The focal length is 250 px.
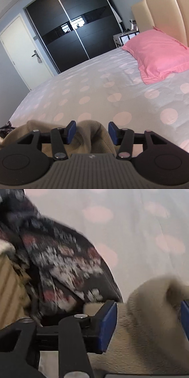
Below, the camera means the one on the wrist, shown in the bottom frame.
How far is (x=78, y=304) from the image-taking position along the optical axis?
0.30 meters

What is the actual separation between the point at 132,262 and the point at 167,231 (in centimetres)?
17.1

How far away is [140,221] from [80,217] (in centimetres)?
14.9

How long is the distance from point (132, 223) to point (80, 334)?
51.0 centimetres

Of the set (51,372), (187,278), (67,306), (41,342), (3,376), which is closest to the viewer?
(3,376)

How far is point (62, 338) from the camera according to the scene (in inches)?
3.56

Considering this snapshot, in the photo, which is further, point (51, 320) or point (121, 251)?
point (121, 251)

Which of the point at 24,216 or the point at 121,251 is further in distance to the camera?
the point at 121,251

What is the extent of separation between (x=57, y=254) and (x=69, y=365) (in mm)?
256

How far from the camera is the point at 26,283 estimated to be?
313mm

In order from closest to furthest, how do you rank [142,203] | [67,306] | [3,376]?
[3,376] < [67,306] < [142,203]

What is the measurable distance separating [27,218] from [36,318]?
0.13 m

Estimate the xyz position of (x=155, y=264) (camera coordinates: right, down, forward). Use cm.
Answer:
(12.1, -3.8, 48.3)

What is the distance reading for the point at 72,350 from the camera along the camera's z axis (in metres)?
0.08

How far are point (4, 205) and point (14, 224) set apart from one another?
0.097 ft

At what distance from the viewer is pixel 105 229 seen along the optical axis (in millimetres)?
528

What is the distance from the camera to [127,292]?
0.42 metres

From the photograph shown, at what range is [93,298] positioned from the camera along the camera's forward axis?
0.991 ft

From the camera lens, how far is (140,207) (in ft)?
2.04

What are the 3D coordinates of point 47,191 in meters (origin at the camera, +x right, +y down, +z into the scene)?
(-0.125, -0.224, 0.588)

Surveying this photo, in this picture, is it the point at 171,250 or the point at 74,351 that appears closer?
the point at 74,351

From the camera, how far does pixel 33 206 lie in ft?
1.08

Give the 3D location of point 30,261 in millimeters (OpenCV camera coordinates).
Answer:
(-87, -27, 330)
